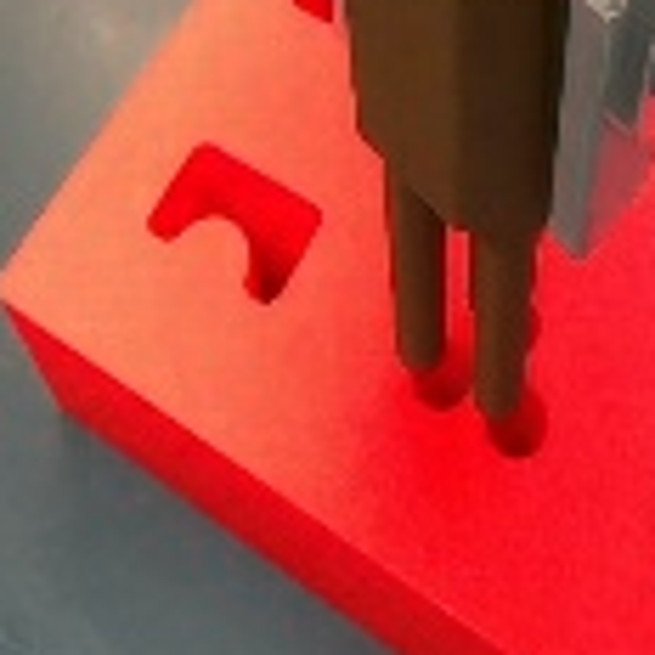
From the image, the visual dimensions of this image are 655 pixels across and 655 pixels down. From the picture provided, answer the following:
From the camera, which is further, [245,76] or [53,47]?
[53,47]

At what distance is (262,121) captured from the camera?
0.813 ft

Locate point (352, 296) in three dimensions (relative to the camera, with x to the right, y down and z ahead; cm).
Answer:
(0.7, -0.6, 22.2)

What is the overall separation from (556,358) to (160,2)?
20.0 centimetres

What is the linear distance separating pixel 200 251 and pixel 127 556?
7.0 cm

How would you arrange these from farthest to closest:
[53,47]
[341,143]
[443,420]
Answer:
[53,47]
[341,143]
[443,420]

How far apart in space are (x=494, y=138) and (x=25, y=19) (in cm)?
25.8

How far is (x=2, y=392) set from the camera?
0.913 feet

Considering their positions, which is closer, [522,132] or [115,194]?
[522,132]

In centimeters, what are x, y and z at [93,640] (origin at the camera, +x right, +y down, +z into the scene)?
(-6.2, 6.2, 24.6)

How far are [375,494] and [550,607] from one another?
43 millimetres

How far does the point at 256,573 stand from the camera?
0.248 metres

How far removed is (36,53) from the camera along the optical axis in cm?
33.3

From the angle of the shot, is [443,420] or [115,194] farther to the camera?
[115,194]

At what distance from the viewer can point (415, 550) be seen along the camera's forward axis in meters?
0.195

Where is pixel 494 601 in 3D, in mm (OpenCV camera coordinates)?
(36, 44, 188)

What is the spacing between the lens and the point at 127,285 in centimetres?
23.1

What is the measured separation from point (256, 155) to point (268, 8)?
0.139 ft

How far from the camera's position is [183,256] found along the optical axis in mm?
232

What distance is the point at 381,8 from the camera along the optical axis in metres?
0.131

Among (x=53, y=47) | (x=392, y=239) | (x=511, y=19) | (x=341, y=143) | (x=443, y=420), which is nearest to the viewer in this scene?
(x=511, y=19)

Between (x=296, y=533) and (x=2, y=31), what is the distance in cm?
20.5

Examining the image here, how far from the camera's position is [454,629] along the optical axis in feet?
0.637
